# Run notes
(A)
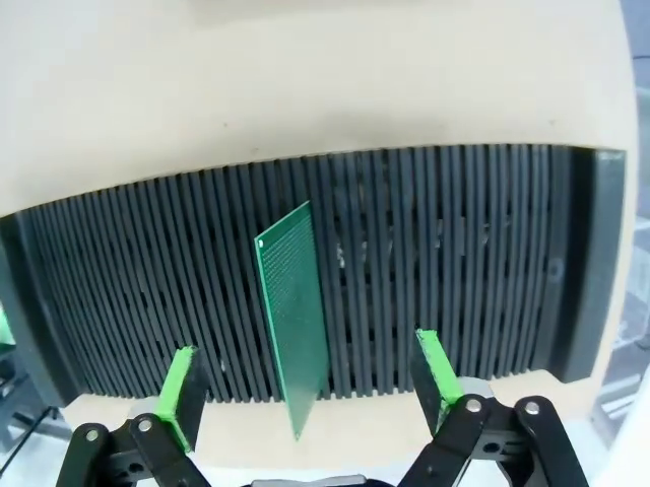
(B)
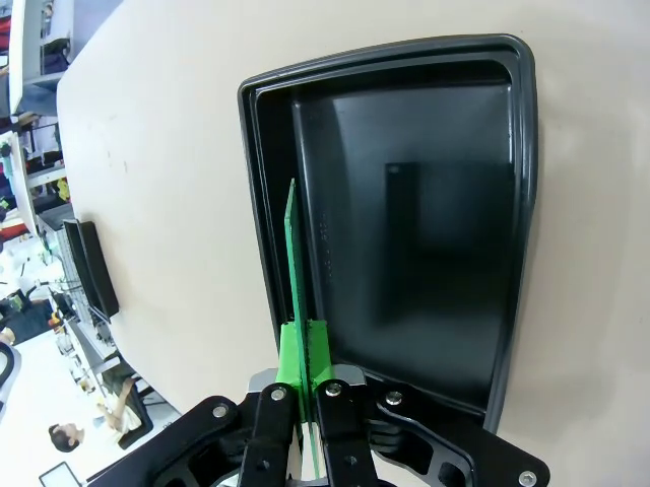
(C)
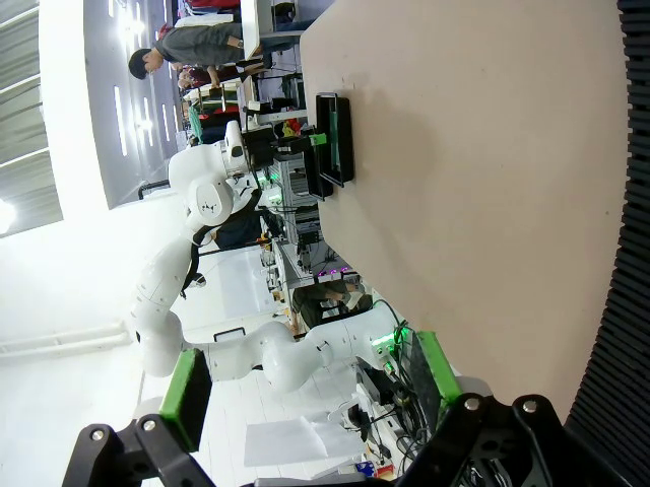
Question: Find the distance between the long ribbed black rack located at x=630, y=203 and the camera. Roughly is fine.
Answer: 0.18 m

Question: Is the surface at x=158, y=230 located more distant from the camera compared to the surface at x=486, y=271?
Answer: yes

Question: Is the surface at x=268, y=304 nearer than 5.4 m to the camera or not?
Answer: yes

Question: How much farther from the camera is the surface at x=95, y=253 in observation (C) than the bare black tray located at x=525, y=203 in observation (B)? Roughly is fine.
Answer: 3.85 m

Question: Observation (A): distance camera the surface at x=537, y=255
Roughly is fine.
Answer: 0.22 m

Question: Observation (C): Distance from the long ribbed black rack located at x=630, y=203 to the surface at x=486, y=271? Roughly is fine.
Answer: 0.21 m

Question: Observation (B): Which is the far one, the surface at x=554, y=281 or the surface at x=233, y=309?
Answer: the surface at x=233, y=309

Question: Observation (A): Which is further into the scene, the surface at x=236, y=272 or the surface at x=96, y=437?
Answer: the surface at x=236, y=272

